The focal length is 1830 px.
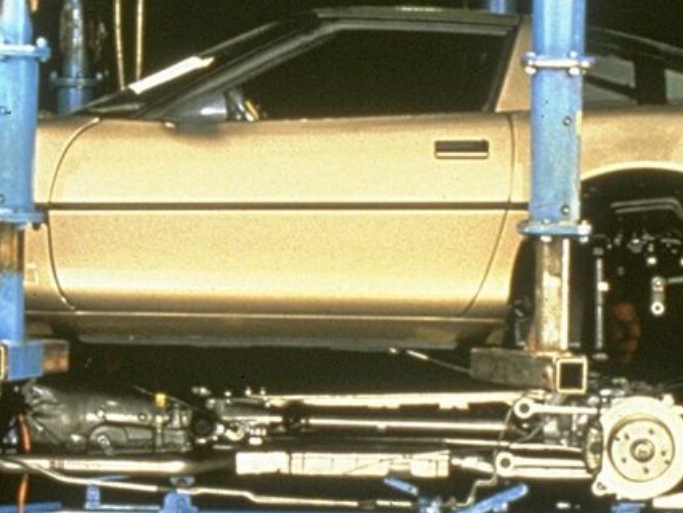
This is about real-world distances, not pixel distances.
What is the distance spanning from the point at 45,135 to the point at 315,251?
1001 mm

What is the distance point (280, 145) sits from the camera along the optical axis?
608 cm

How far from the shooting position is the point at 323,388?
8322 mm

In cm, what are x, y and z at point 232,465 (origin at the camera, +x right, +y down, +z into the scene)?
(-38, 72, 629)

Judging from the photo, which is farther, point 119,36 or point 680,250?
point 119,36

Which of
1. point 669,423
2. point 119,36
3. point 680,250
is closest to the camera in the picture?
point 669,423

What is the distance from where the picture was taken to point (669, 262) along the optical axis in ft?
21.1

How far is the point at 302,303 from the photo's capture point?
6.03 m

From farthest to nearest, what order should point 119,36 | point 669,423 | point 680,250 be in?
point 119,36
point 680,250
point 669,423

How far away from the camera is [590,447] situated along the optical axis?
18.1ft

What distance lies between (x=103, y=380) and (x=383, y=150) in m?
1.21

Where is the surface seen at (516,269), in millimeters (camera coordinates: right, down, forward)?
(573, 42, 6013)

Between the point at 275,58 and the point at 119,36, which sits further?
the point at 119,36

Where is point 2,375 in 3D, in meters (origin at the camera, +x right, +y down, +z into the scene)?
(-0.97, 0.34, 5.22)

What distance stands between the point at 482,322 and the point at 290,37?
119cm

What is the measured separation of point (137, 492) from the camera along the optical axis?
7337 millimetres

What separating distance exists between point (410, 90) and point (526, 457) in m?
1.40

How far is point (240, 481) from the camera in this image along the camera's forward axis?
269 inches

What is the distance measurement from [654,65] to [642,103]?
18cm

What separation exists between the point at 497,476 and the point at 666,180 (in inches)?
47.1

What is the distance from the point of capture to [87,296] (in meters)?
6.10

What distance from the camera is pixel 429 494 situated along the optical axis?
659 centimetres

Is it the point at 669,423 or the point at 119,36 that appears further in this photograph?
the point at 119,36
